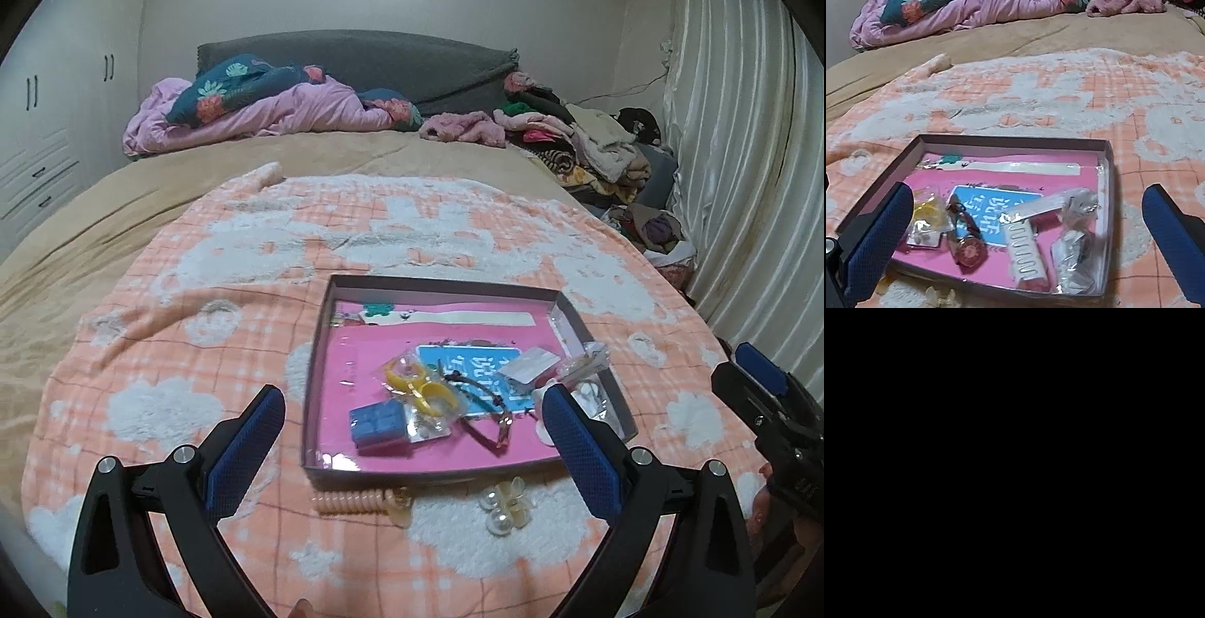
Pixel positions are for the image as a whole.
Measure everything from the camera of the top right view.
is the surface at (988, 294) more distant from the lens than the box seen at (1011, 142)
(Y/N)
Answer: N
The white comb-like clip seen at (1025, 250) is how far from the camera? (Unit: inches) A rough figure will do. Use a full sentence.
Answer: The white comb-like clip seen at (1025, 250) lies at roughly 10 in from the camera.
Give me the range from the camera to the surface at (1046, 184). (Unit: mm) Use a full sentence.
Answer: The distance from the camera to the surface at (1046, 184) is 374 mm.
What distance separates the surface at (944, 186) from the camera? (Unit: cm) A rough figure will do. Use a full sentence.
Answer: The range from the camera to the surface at (944, 186) is 39 cm.
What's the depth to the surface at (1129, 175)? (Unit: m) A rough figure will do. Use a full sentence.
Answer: From the viewpoint of this photo, the surface at (1129, 175) is 0.35 m away.
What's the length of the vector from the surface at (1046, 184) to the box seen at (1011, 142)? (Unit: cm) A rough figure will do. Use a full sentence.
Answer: The segment joining the surface at (1046, 184) and the box seen at (1011, 142) has a length of 9 cm.
